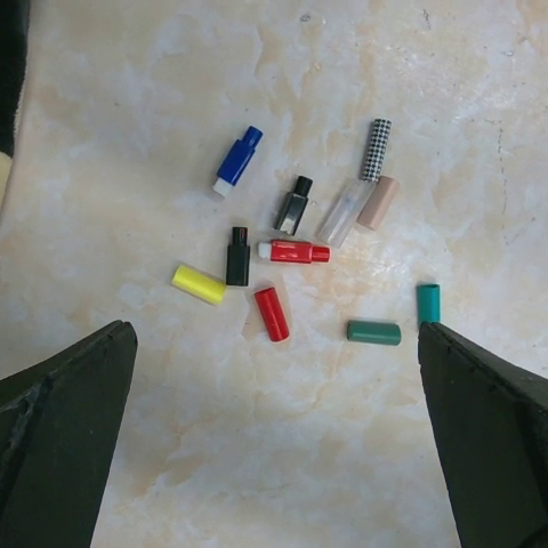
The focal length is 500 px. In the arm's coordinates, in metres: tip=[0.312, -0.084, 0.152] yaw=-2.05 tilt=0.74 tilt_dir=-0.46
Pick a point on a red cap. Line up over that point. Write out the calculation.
Red cap: pixel (268, 303)
Spot straight below the gripper: (278, 275)
Offset right in the image ≈ -0.006 m
Offset up in the image ≈ -0.015 m
Image right, in the arm's axes = (cos(yaw), sin(yaw)) = (cos(-2.05), sin(-2.05)) = (-0.461, -0.887)
Image up, in the arm's axes = (-sin(yaw), cos(yaw)) = (0.887, -0.461)
Move = offset right * image right + offset up * image up = -0.006 * (-0.461, -0.887) + (-0.015) * (0.887, -0.461) = (-0.011, 0.012) m
New position = tip + move = (0.312, -0.084) + (-0.011, 0.012) = (0.301, -0.072) m
Length of the move = sqrt((-0.011)^2 + 0.012^2) = 0.016 m
Already lined up (within 0.02 m)? 0.016 < 0.02, so yes
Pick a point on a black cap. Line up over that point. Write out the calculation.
Black cap: pixel (301, 187)
Spot straight below the gripper: (278, 275)
Offset right in the image ≈ 0.013 m
Offset up in the image ≈ 0.051 m
Image right, in the arm's axes = (cos(yaw), sin(yaw)) = (cos(-2.05), sin(-2.05)) = (-0.461, -0.887)
Image up, in the arm's axes = (-sin(yaw), cos(yaw)) = (0.887, -0.461)
Move = offset right * image right + offset up * image up = 0.013 * (-0.461, -0.887) + 0.051 * (0.887, -0.461) = (0.039, -0.035) m
New position = tip + move = (0.312, -0.084) + (0.039, -0.035) = (0.351, -0.119) m
Length of the move = sqrt(0.039^2 + (-0.035)^2) = 0.052 m
Already lined up (within 0.02 m)? 0.052 >= 0.02, so no
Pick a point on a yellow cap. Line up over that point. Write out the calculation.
Yellow cap: pixel (191, 280)
Spot straight below the gripper: (278, 275)
Offset right in the image ≈ -0.050 m
Offset up in the image ≈ -0.001 m
Image right, in the arm's axes = (cos(yaw), sin(yaw)) = (cos(-2.05), sin(-2.05)) = (-0.461, -0.887)
Image up, in the arm's axes = (-sin(yaw), cos(yaw)) = (0.887, -0.461)
Move = offset right * image right + offset up * image up = -0.050 * (-0.461, -0.887) + (-0.001) * (0.887, -0.461) = (0.022, 0.045) m
New position = tip + move = (0.312, -0.084) + (0.022, 0.045) = (0.334, -0.039) m
Length of the move = sqrt(0.022^2 + 0.045^2) = 0.050 m
Already lined up (within 0.02 m)? 0.050 >= 0.02, so no
